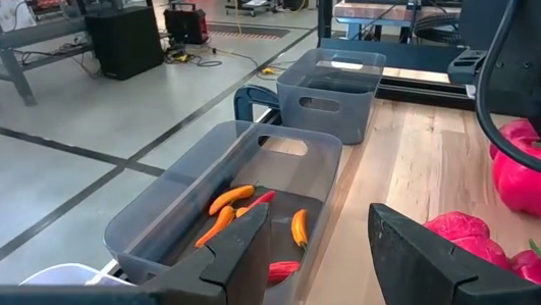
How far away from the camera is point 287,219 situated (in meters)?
0.345

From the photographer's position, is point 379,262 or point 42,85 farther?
point 42,85

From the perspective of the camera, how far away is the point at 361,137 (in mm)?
464

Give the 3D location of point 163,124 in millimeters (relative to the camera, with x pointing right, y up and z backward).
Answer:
(-773, 198, -2470)

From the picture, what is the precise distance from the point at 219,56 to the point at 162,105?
1280 mm

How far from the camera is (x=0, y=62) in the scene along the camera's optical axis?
3196 mm

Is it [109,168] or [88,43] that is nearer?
[109,168]

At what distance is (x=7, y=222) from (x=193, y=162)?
1.822 meters

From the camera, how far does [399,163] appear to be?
0.424 metres

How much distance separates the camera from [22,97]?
9.610ft

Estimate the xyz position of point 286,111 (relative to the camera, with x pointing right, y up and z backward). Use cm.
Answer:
(2.5, 5.9, -48.5)

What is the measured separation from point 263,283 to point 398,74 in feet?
2.239

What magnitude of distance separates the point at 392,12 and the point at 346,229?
4.704ft

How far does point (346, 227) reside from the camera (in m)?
0.333

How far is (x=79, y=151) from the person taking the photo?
2.208 m

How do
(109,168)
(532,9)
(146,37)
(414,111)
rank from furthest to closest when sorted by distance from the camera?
(146,37)
(109,168)
(414,111)
(532,9)

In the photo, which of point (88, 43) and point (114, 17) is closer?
point (114, 17)

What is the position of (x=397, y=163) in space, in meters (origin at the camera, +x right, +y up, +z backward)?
(0.168, -0.015, -0.424)

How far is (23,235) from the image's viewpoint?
1.583 meters

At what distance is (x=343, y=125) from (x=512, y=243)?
0.241m

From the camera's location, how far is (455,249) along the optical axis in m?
0.069

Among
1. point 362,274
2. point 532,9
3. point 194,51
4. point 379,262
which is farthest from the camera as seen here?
point 194,51

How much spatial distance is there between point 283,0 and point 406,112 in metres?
5.421
